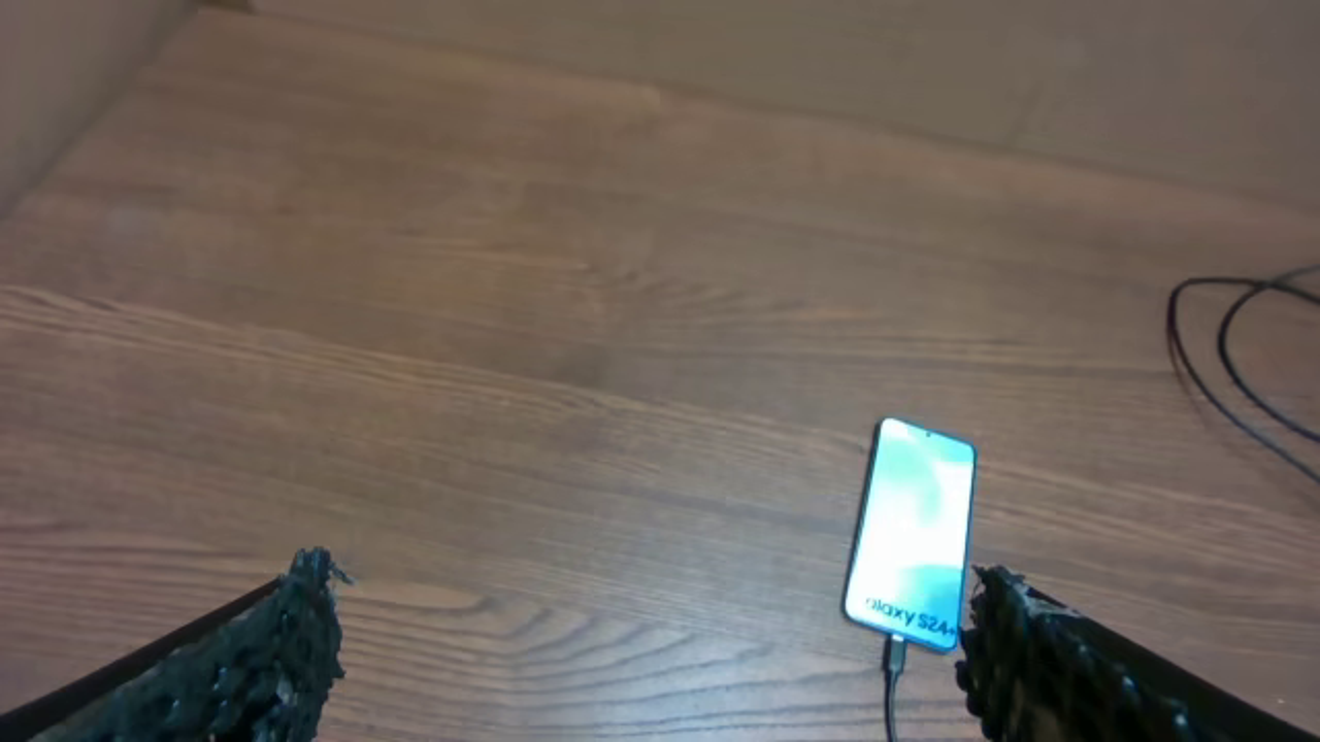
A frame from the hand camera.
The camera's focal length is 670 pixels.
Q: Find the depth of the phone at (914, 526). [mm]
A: approx. 471 millimetres
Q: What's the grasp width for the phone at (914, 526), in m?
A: approx. 0.078 metres
